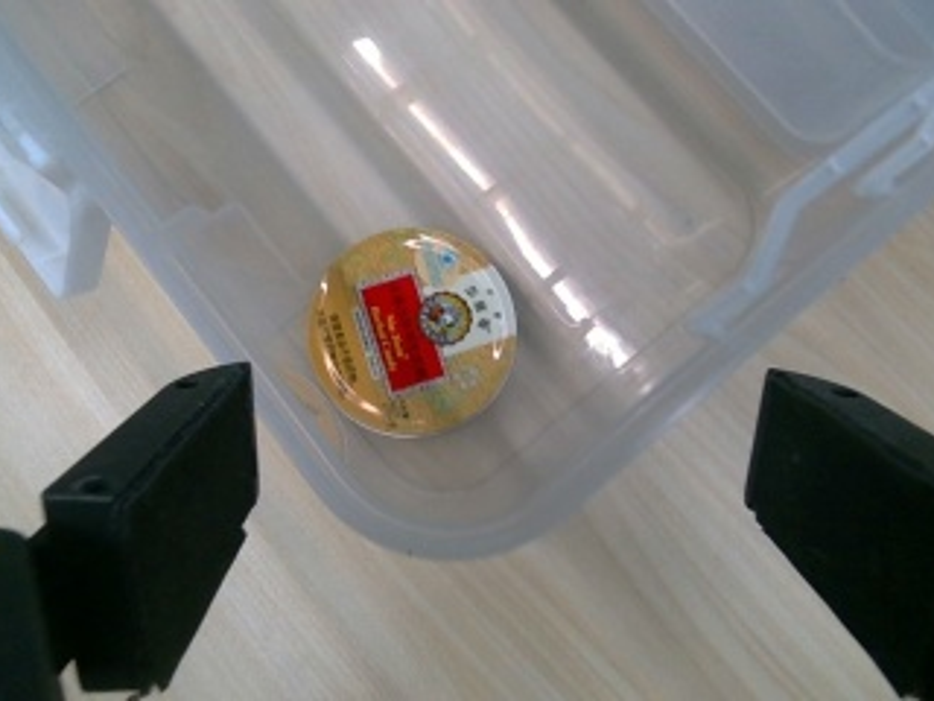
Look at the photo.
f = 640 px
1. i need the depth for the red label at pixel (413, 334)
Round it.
About 21 cm.
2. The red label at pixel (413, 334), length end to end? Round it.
About 4 cm.
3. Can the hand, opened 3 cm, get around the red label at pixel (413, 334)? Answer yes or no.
Yes.
